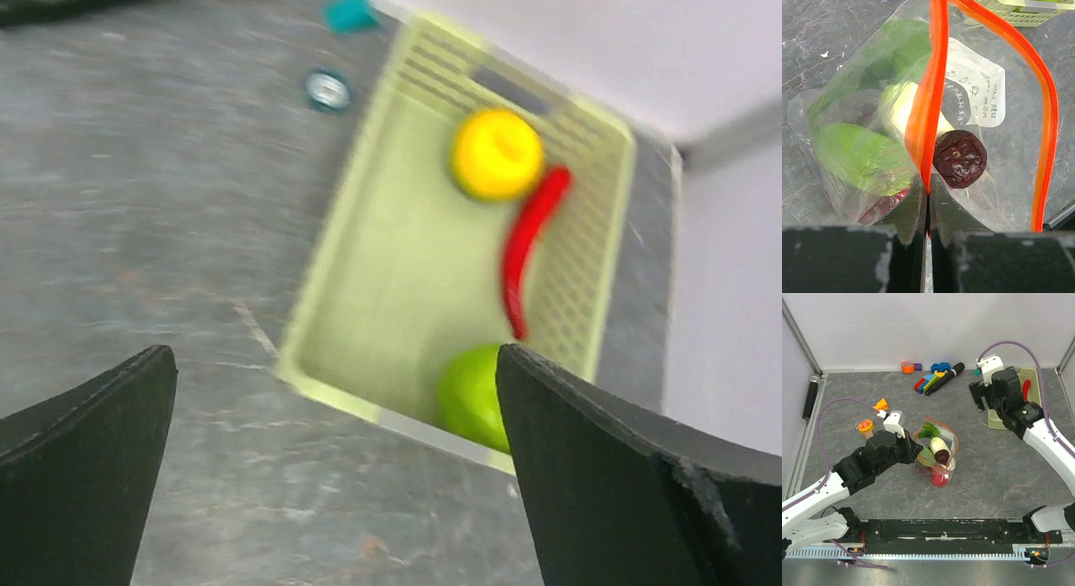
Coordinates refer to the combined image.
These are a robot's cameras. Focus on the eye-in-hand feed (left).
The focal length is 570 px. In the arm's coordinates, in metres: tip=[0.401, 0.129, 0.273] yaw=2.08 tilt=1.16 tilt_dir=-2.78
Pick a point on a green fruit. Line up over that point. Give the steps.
Green fruit: pixel (472, 396)
Spot straight below the gripper: (219, 404)
Offset right in the image ≈ 0.160 m
Offset up in the image ≈ 0.004 m
Image right, in the arm's axes = (cos(yaw), sin(yaw)) = (cos(2.08), sin(2.08)) = (-0.487, 0.873)
Image up, in the arm's axes = (-sin(yaw), cos(yaw)) = (-0.873, -0.487)
Move = offset right · image right + offset up · image up = 0.160 · (-0.487, 0.873) + 0.004 · (-0.873, -0.487) = (-0.081, 0.138) m
New position = tip + move = (0.401, 0.129) + (-0.081, 0.138) = (0.320, 0.267) m
Distance to move = √((-0.081)² + 0.138²) = 0.160 m
Lined up before the move (within 0.02 m)? 0.160 ≥ 0.02, so no
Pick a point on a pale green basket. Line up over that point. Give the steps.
Pale green basket: pixel (404, 276)
Spot straight below the gripper: (219, 404)
Offset right in the image ≈ 0.141 m
Offset up in the image ≈ 0.102 m
Image right, in the arm's axes = (cos(yaw), sin(yaw)) = (cos(2.08), sin(2.08)) = (-0.487, 0.873)
Image up, in the arm's axes = (-sin(yaw), cos(yaw)) = (-0.873, -0.487)
Move = offset right · image right + offset up · image up = 0.141 · (-0.487, 0.873) + 0.102 · (-0.873, -0.487) = (-0.158, 0.073) m
New position = tip + move = (0.401, 0.129) + (-0.158, 0.073) = (0.243, 0.202) m
Distance to move = √((-0.158)² + 0.073²) = 0.174 m
Lined up before the move (within 0.02 m)? 0.174 ≥ 0.02, so no
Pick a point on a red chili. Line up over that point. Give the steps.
Red chili: pixel (528, 244)
Spot straight below the gripper: (219, 404)
Offset right in the image ≈ 0.244 m
Offset up in the image ≈ 0.134 m
Image right, in the arm's axes = (cos(yaw), sin(yaw)) = (cos(2.08), sin(2.08)) = (-0.487, 0.873)
Image up, in the arm's axes = (-sin(yaw), cos(yaw)) = (-0.873, -0.487)
Move = offset right · image right + offset up · image up = 0.244 · (-0.487, 0.873) + 0.134 · (-0.873, -0.487) = (-0.236, 0.148) m
New position = tip + move = (0.401, 0.129) + (-0.236, 0.148) = (0.165, 0.277) m
Distance to move = √((-0.236)² + 0.148²) = 0.279 m
Lined up before the move (within 0.02 m)? 0.279 ≥ 0.02, so no
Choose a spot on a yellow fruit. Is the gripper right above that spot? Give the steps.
Yellow fruit: pixel (497, 155)
Spot straight below the gripper: (219, 404)
Offset right in the image ≈ 0.198 m
Offset up in the image ≈ 0.192 m
Image right, in the arm's axes = (cos(yaw), sin(yaw)) = (cos(2.08), sin(2.08)) = (-0.487, 0.873)
Image up, in the arm's axes = (-sin(yaw), cos(yaw)) = (-0.873, -0.487)
Move = offset right · image right + offset up · image up = 0.198 · (-0.487, 0.873) + 0.192 · (-0.873, -0.487) = (-0.264, 0.079) m
New position = tip + move = (0.401, 0.129) + (-0.264, 0.079) = (0.137, 0.208) m
Distance to move = √((-0.264)² + 0.079²) = 0.276 m
Lined up (within 0.02 m)? 0.276 ≥ 0.02, so no
